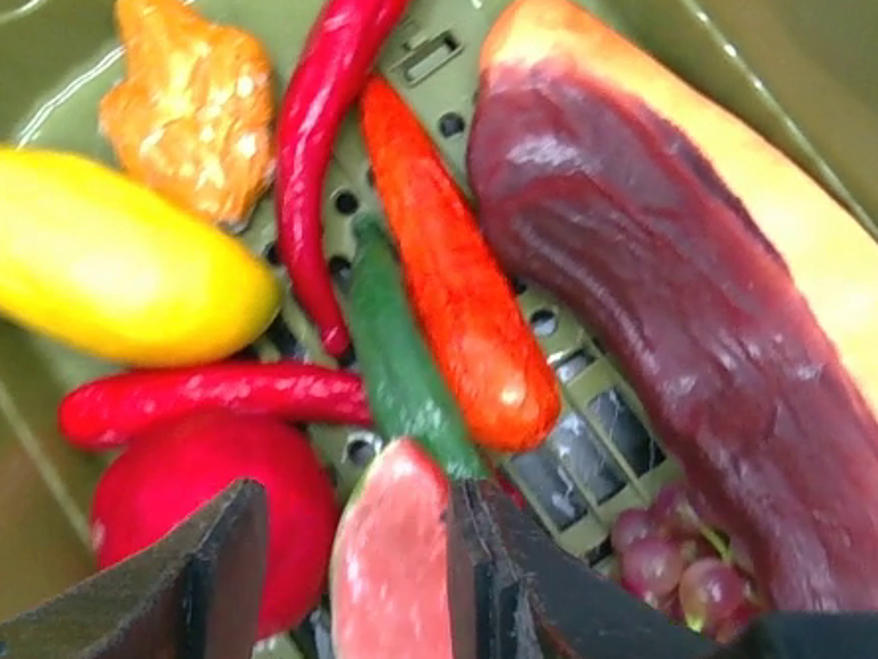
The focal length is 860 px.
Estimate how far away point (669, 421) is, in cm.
24.9
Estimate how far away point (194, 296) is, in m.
0.265
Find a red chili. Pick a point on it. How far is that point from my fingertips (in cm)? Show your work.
Where the fingertips would meet: pixel (353, 496), depth: about 14.9 cm
Red chili: pixel (287, 389), depth: about 27.8 cm
Ahead = object depth - fingertip depth = 27.8 - 14.9 = 12.9 cm
Right of the fingertips: about -2.9 cm
Down from the fingertips: about -2.0 cm
Total distance = sqrt(ahead^2 + right^2 + down^2) = sqrt(12.9^2 + (-2.9)^2 + (-2.0)^2) = 13.4 cm
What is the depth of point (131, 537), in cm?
23.4
